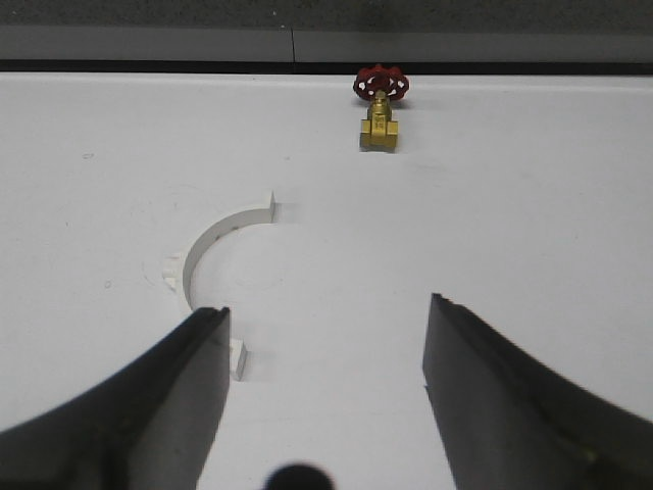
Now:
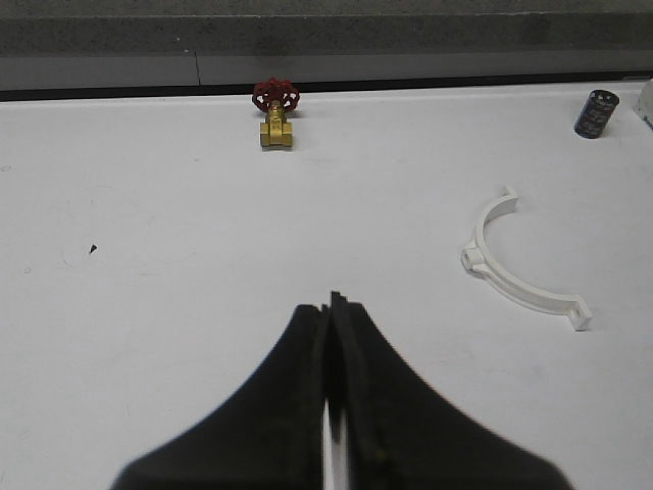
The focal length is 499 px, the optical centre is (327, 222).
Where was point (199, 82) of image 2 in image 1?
[294, 58]
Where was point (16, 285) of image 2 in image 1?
[96, 300]
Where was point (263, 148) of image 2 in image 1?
[363, 148]
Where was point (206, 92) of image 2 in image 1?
[301, 70]
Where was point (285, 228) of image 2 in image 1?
[384, 255]
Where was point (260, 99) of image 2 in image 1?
[362, 86]
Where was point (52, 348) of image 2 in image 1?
hidden
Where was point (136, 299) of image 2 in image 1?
hidden
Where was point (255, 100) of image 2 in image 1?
[356, 87]
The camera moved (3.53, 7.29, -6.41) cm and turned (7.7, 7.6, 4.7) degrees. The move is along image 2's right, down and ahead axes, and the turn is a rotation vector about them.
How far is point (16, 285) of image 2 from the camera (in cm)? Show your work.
Match in image 1: (96, 300)
Lens distortion: small
Corrected for the turn = (96, 300) rotated by (-7.7, -7.6, -4.7) degrees = (11, 403)
Disparity in y = 403 - 285 = 118 px
Pixels from centre = 403 - 222 = 181 px
Depth = (focal length * move down - pixels from centre * move ahead) / disparity = (499 * 7.29 - 181 * (-6.41)) / 118 = (3637.71 - (-1160.21)) / 118 = 4797.92 / 118 = 40.7 cm
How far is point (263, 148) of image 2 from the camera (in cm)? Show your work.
Match in image 1: (363, 148)
Lens distortion: small
Corrected for the turn = (363, 148) rotated by (-7.7, -7.6, -4.7) degrees = (293, 216)
Disparity in y = 216 - 148 = 68 px
Pixels from centre = 216 - 222 = -6 px
Depth = (focal length * move down - pixels from centre * move ahead) / disparity = (499 * 7.29 - (-6) * (-6.41)) / 68 = (3637.71 - 38.46) / 68 = 3599.25 / 68 = 52.9 cm
